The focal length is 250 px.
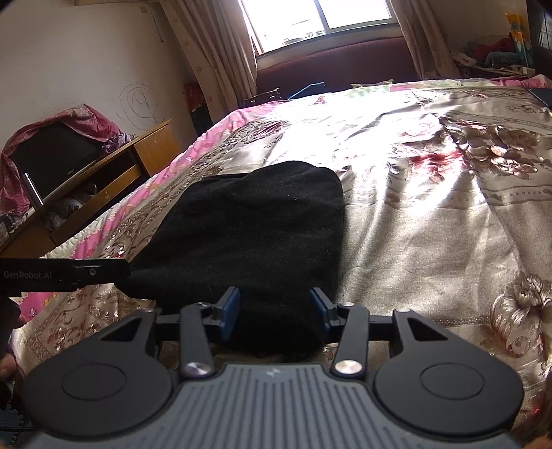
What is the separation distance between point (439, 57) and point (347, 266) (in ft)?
6.777

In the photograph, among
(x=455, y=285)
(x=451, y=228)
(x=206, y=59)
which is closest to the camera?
(x=455, y=285)

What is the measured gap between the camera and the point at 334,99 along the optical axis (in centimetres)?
89.0

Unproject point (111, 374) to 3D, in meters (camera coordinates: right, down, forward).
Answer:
(-0.039, 0.035, 0.047)

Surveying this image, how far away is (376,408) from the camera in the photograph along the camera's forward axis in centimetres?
4.2

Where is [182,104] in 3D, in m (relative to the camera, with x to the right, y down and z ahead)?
(-0.864, -1.236, 2.181)

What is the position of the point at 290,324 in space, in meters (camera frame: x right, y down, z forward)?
(0.012, 0.059, 0.155)

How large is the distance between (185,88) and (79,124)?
130.6 cm

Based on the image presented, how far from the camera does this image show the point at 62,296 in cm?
37.0

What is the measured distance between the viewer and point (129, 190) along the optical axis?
1215 millimetres

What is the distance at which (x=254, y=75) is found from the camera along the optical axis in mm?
1967

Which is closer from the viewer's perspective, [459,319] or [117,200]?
[459,319]

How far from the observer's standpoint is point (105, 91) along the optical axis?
142.9 cm

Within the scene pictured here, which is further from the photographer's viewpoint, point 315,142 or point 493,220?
point 315,142

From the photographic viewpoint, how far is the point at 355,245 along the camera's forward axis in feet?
0.811

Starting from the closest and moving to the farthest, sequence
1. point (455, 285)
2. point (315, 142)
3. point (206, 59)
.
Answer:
point (455, 285) → point (315, 142) → point (206, 59)

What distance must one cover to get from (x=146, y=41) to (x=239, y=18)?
0.883 metres

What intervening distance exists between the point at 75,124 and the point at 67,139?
109 mm

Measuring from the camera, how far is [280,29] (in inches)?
74.36

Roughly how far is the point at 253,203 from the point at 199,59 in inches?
92.50

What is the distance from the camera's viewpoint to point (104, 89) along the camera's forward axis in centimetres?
141.5

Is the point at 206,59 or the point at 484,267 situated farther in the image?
the point at 206,59

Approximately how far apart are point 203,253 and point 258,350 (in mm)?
110
